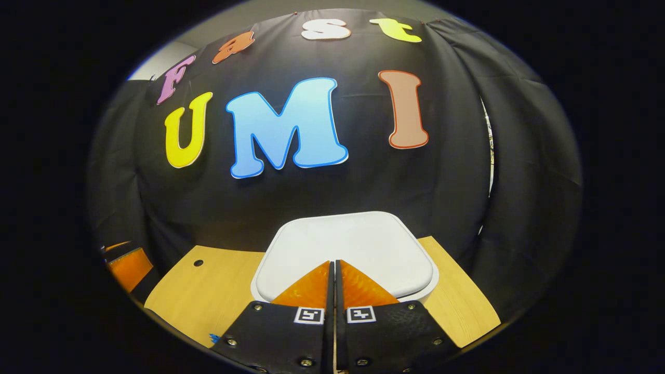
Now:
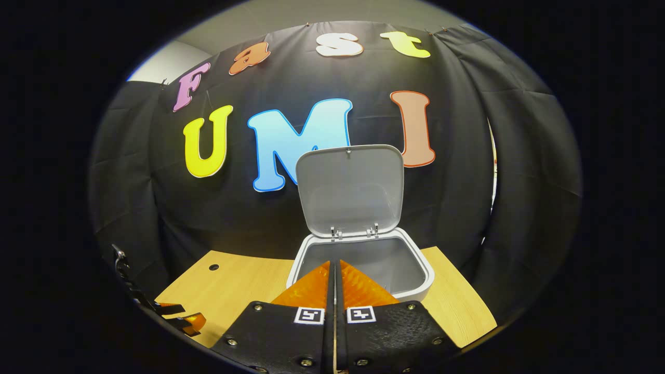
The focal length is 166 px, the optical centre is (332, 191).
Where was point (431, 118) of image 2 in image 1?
[423, 99]
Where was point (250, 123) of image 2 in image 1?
[228, 107]
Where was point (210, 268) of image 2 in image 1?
[194, 264]
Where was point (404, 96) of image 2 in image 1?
[394, 76]
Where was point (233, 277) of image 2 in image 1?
[217, 272]
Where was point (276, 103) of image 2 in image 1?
[256, 86]
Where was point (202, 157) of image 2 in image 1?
[181, 146]
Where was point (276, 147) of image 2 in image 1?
[254, 129]
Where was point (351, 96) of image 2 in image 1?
[337, 76]
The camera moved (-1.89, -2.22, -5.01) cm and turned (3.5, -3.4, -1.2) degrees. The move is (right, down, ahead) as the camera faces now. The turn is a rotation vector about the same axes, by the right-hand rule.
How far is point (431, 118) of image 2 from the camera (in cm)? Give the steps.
In image 1: (423, 99)
Lens distortion: too large to triangulate
Depth ≈ 46.5 cm
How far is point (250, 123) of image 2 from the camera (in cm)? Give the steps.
In image 1: (228, 107)
Lens distortion: too large to triangulate
Depth ≈ 48.6 cm
